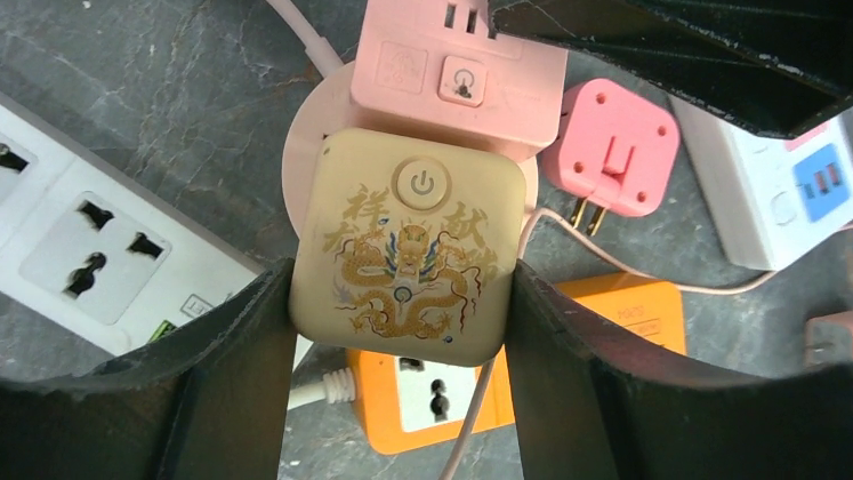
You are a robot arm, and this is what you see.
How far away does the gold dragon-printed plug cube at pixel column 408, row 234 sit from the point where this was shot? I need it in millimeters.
124 mm

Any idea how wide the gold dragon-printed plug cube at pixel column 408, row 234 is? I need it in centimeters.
5.5 cm

